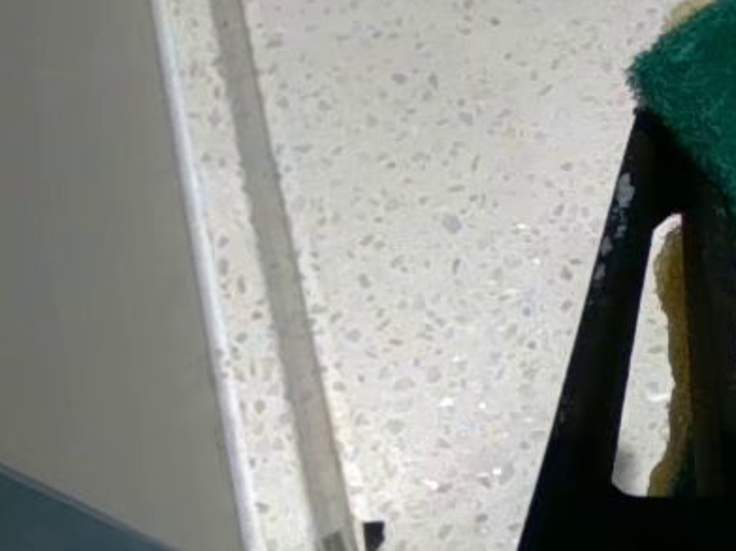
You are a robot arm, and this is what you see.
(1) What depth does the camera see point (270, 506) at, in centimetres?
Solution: about 31.7 centimetres
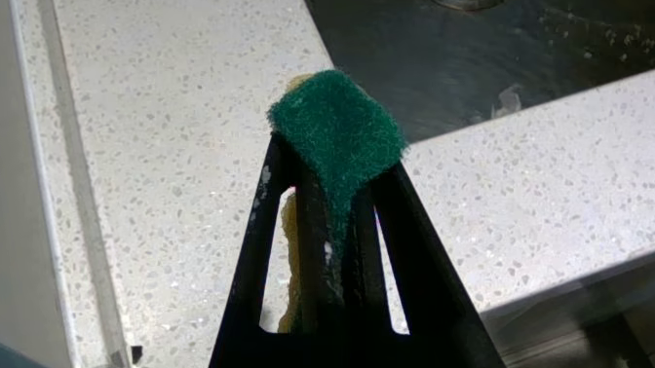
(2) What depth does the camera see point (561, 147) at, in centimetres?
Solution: about 35.9 centimetres
